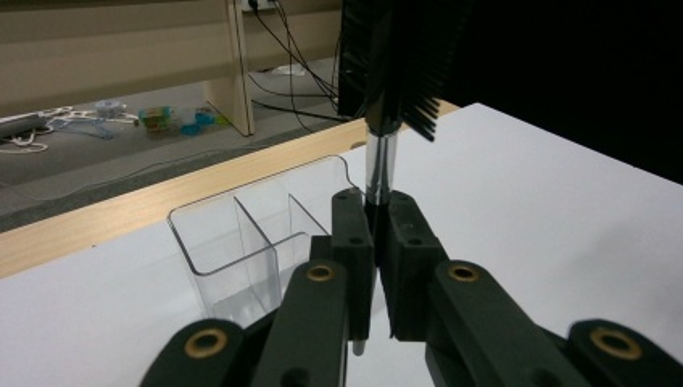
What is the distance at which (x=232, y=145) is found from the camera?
170.6 cm

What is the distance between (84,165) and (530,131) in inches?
66.98

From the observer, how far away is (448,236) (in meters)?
0.349

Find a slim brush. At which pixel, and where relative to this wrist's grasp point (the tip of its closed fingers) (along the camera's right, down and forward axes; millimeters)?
(395,57), offset (2, -37, -34)

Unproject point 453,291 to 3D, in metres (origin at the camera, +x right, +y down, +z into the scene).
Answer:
(0.022, 0.019, 0.066)

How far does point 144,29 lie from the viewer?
1.285 metres

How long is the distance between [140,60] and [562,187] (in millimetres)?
1470

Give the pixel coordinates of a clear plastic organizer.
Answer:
[242, 242]

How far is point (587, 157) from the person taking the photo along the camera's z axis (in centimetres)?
48.5

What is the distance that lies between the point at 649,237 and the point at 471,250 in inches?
7.78

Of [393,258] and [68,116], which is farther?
[68,116]

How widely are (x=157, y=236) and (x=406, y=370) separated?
0.251 meters

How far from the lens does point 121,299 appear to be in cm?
27.4

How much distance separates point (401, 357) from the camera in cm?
24.7

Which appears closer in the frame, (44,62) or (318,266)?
(318,266)

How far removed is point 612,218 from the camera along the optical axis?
1.254 ft

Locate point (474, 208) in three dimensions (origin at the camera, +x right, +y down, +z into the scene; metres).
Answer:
(0.149, 0.018, 0.386)

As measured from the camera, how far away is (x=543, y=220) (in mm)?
374

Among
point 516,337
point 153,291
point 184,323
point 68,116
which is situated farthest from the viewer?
point 68,116
